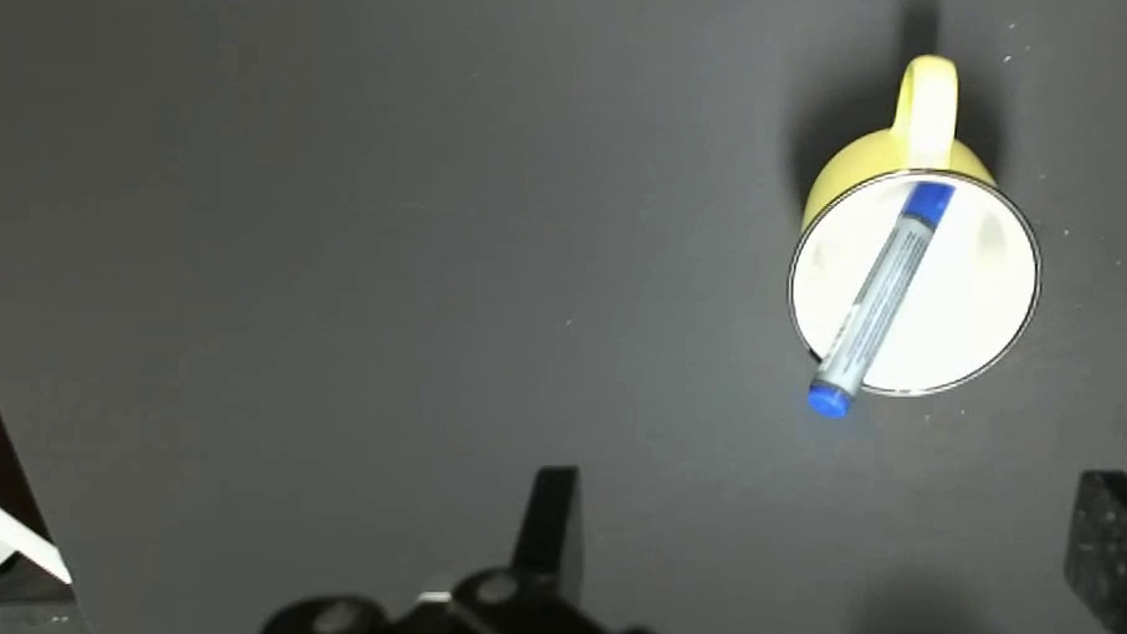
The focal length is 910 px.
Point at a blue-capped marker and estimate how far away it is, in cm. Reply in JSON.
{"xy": [840, 374], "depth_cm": 36.1}
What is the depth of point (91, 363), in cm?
55.6
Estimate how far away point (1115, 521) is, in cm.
14.6
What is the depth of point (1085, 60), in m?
0.385
